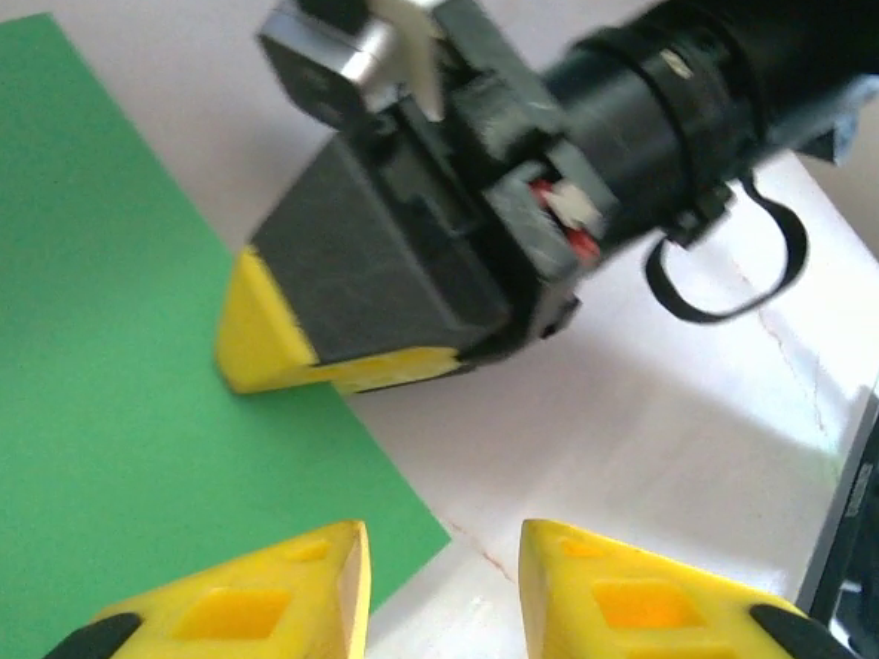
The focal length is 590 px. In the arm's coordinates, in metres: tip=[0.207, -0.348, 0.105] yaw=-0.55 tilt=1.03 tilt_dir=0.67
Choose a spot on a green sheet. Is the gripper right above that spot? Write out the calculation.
Green sheet: at (118, 474)
Where the gripper would land: (287, 589)
Error right in the image ≈ -0.049 m
Error up in the image ≈ 0.027 m
Image right, in the arm's axes = (cos(yaw), sin(yaw)) = (cos(-0.55), sin(-0.55)) = (0.853, -0.523)
Image up, in the arm's axes = (-sin(yaw), cos(yaw)) = (0.523, 0.853)
Move = error right × image right + error up × image up = -0.049 × (0.853, -0.523) + 0.027 × (0.523, 0.853) = (-0.028, 0.049) m
Goal = tip + move = (0.207, -0.348) + (-0.028, 0.049) = (0.179, -0.299) m
Distance to move = √((-0.028)² + 0.049²) = 0.056 m
Lined up (within 0.02 m)? 0.056 ≥ 0.02, so no
